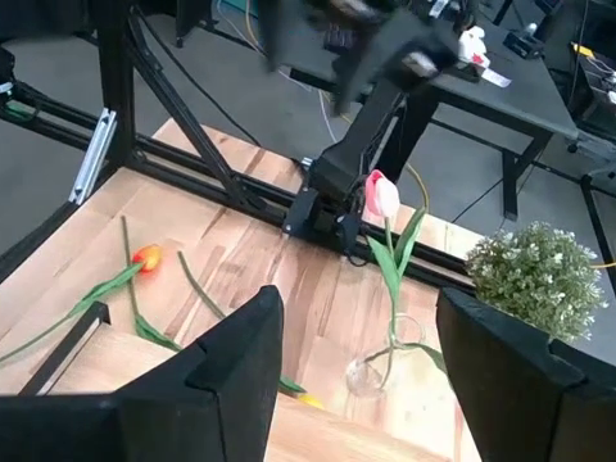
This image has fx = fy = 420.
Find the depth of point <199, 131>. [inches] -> 25.5
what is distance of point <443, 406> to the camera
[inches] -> 22.9
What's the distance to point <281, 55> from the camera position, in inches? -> 8.6
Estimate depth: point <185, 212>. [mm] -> 695
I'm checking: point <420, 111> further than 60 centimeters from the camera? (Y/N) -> Y.
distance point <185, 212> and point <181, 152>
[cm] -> 12.9
